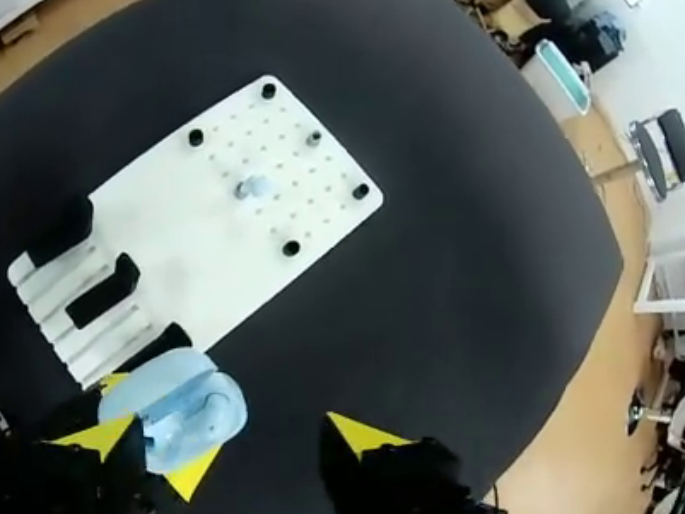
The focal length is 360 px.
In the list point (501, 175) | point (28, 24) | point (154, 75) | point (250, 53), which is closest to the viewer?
point (154, 75)

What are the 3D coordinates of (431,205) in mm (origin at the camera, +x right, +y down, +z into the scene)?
(88, -50, 344)

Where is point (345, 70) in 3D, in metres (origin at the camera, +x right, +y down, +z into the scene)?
(0.014, -0.191, 0.341)

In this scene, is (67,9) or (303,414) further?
(67,9)

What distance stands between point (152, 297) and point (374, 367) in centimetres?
19.0

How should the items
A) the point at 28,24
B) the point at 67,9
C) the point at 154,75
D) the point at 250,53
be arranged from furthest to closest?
the point at 67,9 > the point at 28,24 > the point at 250,53 > the point at 154,75

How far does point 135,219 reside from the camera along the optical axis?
0.24m

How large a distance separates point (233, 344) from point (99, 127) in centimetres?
22.4

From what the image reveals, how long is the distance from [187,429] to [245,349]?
15.9 centimetres

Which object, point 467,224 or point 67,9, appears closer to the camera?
point 467,224

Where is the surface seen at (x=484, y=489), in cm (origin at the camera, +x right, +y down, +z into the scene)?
(18.1, 24.8, 32.8)

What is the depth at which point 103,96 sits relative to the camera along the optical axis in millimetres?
256

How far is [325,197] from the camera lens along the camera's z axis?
301 mm

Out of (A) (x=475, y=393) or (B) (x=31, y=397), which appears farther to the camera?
(A) (x=475, y=393)

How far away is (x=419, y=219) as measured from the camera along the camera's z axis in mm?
336

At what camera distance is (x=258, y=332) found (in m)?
0.27

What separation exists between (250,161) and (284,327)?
0.14m

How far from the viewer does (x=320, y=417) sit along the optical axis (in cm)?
27.6

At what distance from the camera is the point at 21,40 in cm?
85.0

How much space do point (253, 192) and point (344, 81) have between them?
0.17 meters

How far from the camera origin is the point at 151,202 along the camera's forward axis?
0.825 feet

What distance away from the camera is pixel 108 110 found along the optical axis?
0.26m

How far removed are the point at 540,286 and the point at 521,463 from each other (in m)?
0.93
